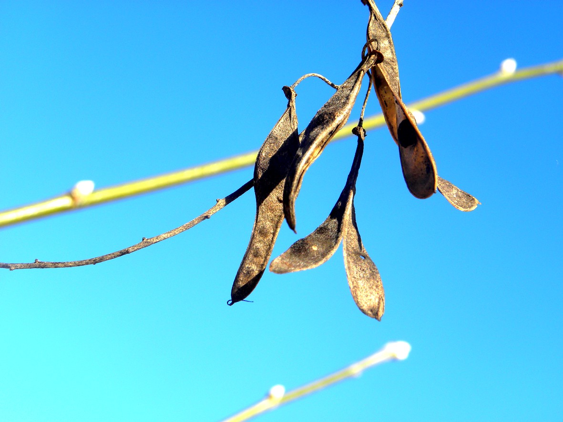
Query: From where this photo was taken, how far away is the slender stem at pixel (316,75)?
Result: About 9.5 inches
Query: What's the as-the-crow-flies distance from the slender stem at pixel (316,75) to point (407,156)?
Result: About 1.6 inches
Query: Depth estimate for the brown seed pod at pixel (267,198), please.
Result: About 9.3 inches
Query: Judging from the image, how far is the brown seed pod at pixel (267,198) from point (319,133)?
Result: About 1.3 inches
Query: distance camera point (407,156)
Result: About 8.7 inches
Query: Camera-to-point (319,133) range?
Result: About 8.3 inches
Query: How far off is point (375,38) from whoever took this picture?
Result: About 9.3 inches
